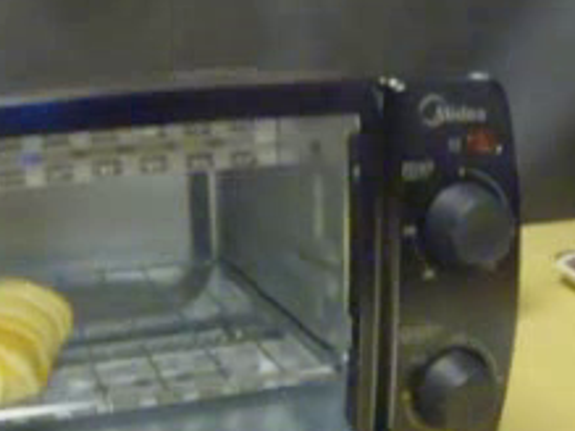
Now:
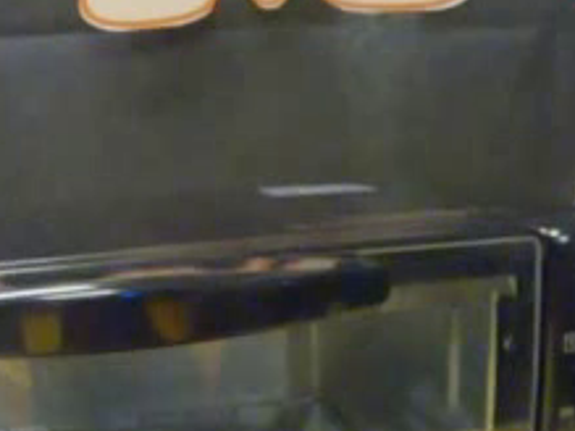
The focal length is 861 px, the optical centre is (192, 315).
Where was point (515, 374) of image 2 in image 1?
[364, 201]
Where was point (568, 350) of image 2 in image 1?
[407, 179]
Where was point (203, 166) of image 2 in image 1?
[115, 74]
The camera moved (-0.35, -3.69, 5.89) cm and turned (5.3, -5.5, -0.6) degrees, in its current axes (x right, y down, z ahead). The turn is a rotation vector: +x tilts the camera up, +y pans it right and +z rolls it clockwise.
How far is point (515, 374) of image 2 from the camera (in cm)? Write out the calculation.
In image 1: (364, 201)
Lens distortion: too large to triangulate
Depth ≈ 23.5 cm
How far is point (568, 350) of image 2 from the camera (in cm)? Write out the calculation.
In image 1: (407, 179)
Lens distortion: too large to triangulate
Depth ≈ 23.1 cm
